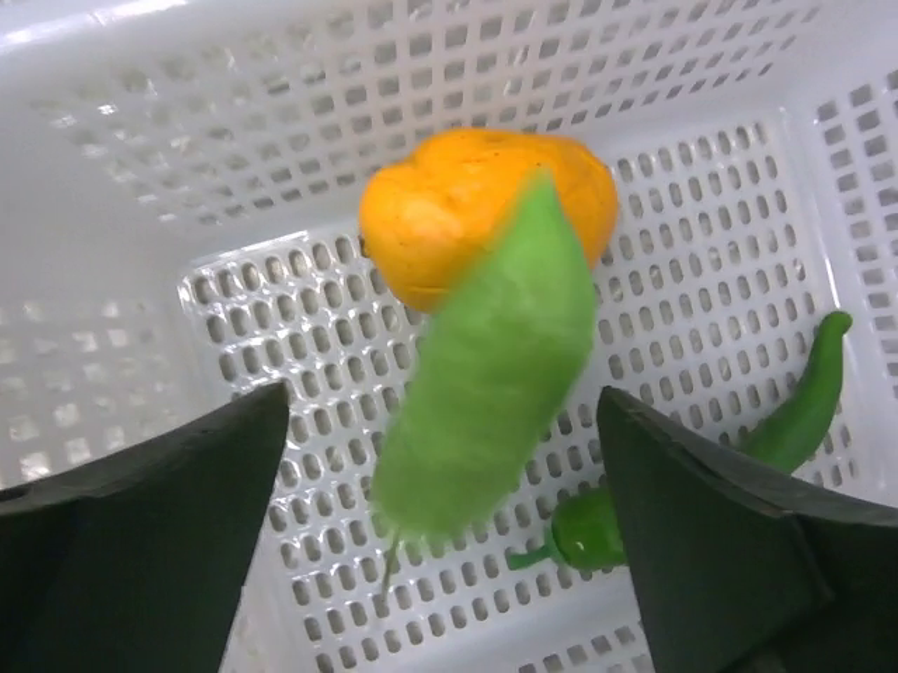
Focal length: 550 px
> Find the distance between the basket at column 194, row 143 and the camera. Give it in centimeters. Tell me briefly.
16.7 cm, roughly.
> Which direction and how far sideways to align the fingertips with the yellow fruit at column 431, row 211, in centimeters? Tell me briefly.
I'd say 0.5 cm to the left.
> what is distance of the yellow fruit at column 431, row 211 to the camera
Give it in centimeters. Tell me briefly.
I'd say 18.1 cm.
> left or right for the basket at column 194, row 143
Tell me briefly.
I'd say left.
